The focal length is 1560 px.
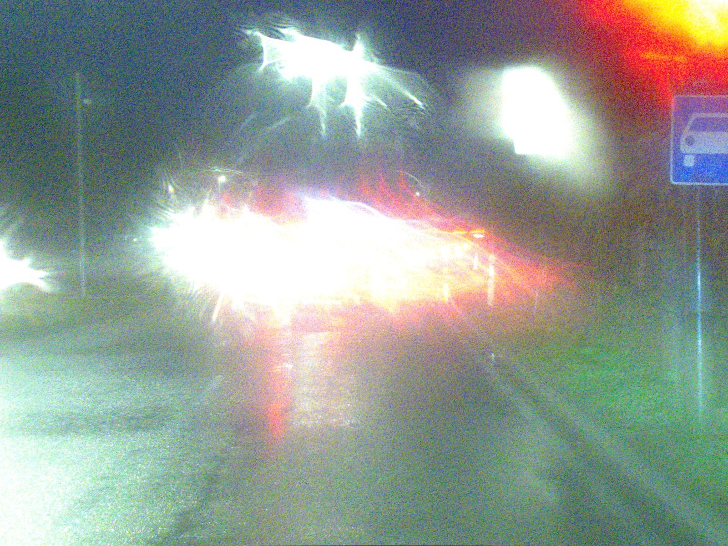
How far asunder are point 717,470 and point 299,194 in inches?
2449

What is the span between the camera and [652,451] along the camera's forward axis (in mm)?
10634

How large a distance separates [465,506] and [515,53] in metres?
16.7

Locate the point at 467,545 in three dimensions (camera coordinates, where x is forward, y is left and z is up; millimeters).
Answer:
(7787, -517, -1351)

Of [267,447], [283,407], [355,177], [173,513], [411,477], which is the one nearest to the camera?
[173,513]

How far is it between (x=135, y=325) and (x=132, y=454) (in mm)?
15630

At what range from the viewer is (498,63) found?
25041 mm

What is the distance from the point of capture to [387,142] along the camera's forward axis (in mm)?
71148

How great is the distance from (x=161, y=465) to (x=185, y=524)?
2.07m

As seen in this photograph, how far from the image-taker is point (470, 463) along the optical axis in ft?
35.2

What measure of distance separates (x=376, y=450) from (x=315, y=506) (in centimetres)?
218

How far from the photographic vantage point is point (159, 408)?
44.7 feet

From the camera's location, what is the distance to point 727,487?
9.83 metres

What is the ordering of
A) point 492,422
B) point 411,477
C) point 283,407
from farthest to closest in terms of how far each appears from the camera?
point 283,407 > point 492,422 > point 411,477

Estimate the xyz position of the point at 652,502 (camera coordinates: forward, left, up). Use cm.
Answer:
(1003, -186, -147)

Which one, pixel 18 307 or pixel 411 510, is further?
pixel 18 307

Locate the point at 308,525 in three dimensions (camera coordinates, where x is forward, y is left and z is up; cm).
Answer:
(816, 29, -131)

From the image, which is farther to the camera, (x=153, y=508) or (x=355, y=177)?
(x=355, y=177)

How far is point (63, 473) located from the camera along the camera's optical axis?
394 inches

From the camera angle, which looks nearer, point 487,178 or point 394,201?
point 487,178

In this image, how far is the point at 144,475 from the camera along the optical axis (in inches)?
394

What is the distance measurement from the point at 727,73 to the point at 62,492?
5.08 metres

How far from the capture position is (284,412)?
45.0ft
